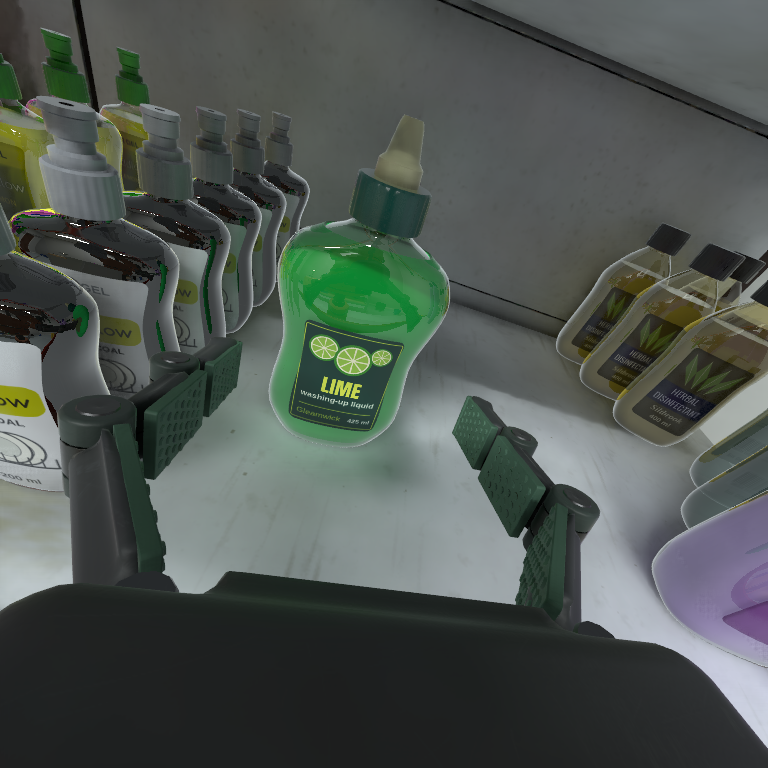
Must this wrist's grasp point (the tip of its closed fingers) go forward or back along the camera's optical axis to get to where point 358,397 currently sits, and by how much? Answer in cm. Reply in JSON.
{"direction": "forward", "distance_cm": 5.3}

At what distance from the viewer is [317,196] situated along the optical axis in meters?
0.480

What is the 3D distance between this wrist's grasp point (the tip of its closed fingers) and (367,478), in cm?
9.8

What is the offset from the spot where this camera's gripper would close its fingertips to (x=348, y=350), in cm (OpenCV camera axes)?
(-0.7, -2.7, 2.9)

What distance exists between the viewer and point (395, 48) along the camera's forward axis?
0.381 m

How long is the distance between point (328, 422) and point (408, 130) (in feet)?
0.553

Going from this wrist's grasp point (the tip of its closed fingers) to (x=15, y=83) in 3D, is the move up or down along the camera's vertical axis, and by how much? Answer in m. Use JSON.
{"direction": "up", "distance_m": 0.218}

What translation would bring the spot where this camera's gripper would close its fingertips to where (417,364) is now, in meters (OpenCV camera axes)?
(0.051, -0.029, 0.210)

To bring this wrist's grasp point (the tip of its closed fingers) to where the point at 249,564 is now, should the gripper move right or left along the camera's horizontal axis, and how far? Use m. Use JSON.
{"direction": "left", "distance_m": 0.058}

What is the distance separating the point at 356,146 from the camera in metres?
0.440

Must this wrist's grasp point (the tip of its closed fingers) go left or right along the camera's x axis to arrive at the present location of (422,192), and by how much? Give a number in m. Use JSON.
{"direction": "right", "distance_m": 0.032}

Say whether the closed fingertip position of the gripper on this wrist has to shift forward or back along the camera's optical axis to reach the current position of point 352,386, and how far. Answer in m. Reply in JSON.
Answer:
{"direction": "forward", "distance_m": 0.047}

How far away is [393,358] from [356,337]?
2.7cm

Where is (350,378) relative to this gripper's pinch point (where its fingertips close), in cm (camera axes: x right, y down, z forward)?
(-0.7, -1.1, 4.3)

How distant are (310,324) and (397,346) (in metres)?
0.051

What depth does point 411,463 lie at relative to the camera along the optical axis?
27.0 cm

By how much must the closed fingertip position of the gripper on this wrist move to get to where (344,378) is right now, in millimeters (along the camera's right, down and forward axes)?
(-11, -11, 43)

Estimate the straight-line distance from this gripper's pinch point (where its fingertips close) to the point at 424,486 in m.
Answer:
0.119

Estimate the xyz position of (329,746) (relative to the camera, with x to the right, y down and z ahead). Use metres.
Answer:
(-0.005, 0.032, 0.030)

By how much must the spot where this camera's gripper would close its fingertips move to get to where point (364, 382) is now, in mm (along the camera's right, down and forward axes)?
(2, -8, 46)
